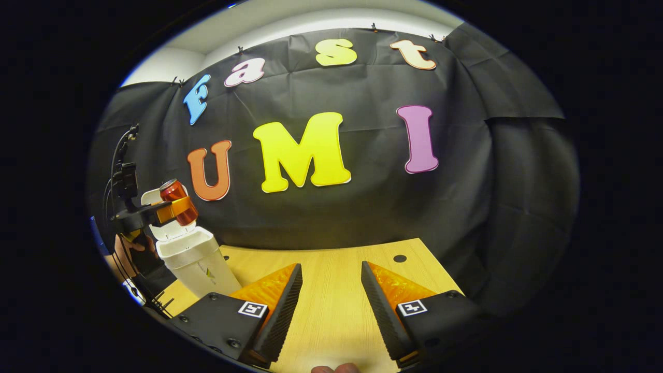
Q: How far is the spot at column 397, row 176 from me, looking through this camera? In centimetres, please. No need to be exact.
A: 61
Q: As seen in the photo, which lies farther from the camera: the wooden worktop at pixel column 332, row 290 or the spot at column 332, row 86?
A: spot at column 332, row 86
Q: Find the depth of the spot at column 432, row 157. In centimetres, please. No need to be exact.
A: 57
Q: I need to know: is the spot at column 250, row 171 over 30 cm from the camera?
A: Yes.
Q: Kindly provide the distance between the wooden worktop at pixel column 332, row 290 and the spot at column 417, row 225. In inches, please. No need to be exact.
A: 19
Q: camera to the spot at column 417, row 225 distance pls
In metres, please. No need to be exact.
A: 0.68
